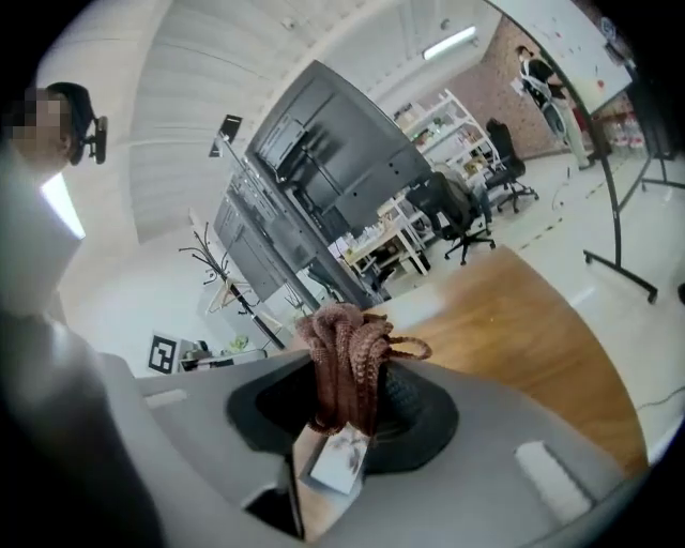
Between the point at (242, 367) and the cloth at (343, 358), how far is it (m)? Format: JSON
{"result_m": 0.055}
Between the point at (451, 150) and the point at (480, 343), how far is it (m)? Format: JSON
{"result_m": 3.505}
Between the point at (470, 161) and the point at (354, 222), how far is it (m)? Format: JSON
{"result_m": 3.097}
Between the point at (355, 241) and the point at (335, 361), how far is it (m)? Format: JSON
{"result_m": 2.901}
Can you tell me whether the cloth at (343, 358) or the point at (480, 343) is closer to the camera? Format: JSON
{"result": "cloth at (343, 358)"}
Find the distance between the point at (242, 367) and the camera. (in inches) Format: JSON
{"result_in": 2.5}
